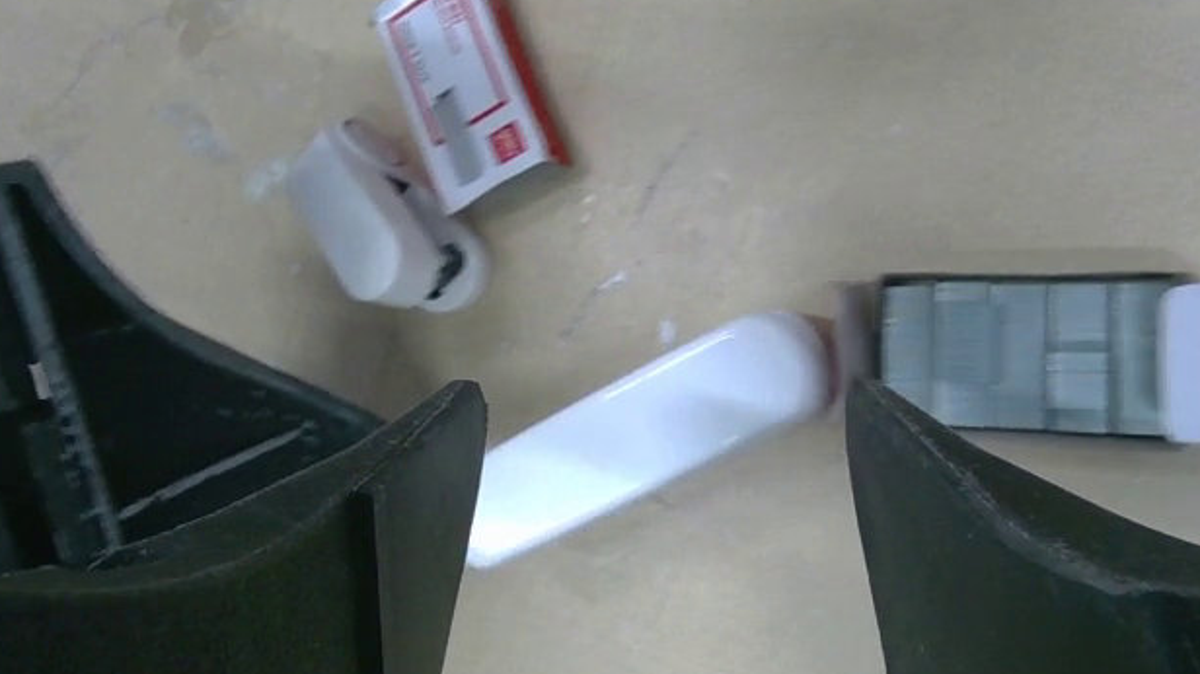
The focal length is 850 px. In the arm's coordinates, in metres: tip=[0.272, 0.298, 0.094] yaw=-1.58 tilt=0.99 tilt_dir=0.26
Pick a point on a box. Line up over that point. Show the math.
Box: pixel (482, 121)
Going straight down, the gripper lands at: (740, 386)
Offset right in the picture ≈ -0.082 m
Offset up in the picture ≈ 0.073 m
Picture right, in the arm's axes = (cos(yaw), sin(yaw)) = (cos(-1.58), sin(-1.58)) = (-0.009, -1.000)
Picture up, in the arm's axes = (-sin(yaw), cos(yaw)) = (1.000, -0.009)
Move = offset right * picture right + offset up * picture up = -0.082 * (-0.009, -1.000) + 0.073 * (1.000, -0.009) = (0.074, 0.081) m
New position = tip + move = (0.272, 0.298) + (0.074, 0.081) = (0.346, 0.379) m
Length of the move = sqrt(0.074^2 + 0.081^2) = 0.110 m
Lined up to begin with (within 0.02 m)? 0.110 >= 0.02, so no
